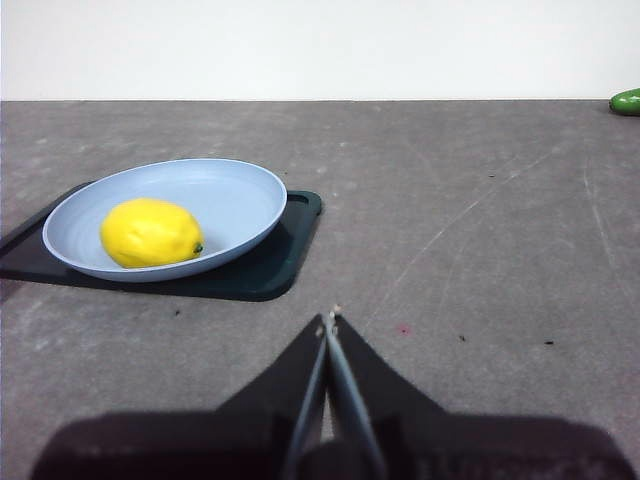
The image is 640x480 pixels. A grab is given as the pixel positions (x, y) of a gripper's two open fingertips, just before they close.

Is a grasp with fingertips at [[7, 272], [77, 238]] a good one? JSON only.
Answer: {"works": false, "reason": "finger_hits_object"}

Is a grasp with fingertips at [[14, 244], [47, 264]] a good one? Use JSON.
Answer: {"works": false, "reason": "finger_hits_object"}

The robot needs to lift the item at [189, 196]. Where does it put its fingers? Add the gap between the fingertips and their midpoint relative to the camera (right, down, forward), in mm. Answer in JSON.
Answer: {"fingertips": [[47, 281], [115, 245]], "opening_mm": 58, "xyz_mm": [-196, 19, 363]}

